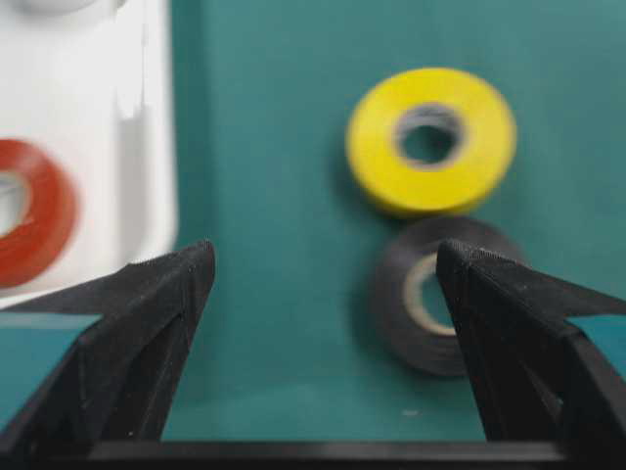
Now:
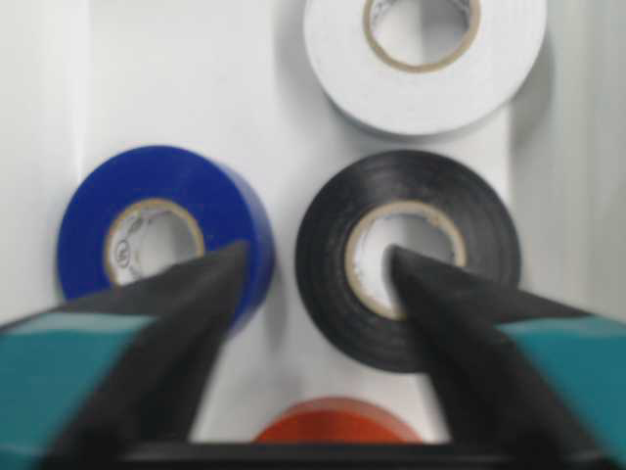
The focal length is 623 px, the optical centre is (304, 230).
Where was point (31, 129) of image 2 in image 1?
out of view
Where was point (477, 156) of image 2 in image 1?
[90, 17]
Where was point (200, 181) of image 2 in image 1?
out of view
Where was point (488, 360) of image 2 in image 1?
on the gripper
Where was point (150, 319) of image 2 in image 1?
on the gripper
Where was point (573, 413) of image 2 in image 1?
on the gripper
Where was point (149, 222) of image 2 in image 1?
out of view
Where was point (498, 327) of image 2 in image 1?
on the gripper
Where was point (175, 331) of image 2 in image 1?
on the gripper
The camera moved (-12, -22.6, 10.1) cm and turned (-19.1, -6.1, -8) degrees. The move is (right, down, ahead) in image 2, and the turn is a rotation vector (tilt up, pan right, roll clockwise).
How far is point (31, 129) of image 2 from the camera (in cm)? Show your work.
Match in image 1: out of view, so can't triangulate
Estimated depth: about 22.2 cm
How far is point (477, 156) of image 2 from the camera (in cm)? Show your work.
Match in image 1: (90, 17)
Lens distortion: small
Corrected for the turn = (90, 17) rotated by (19.1, 6.1, 8) degrees = (179, -274)
Shift in y = -274 - 156 = -430 px
Pixels from centre = -274 - 230 = -504 px
Depth = (focal length * move down - pixels from centre * move ahead) / shift = (623 * (-22.6) - (-504) * 10.1) / (-430) = (-14079.8 - (-5090.4)) / (-430) = -8989.4 / (-430) = 20.9 cm
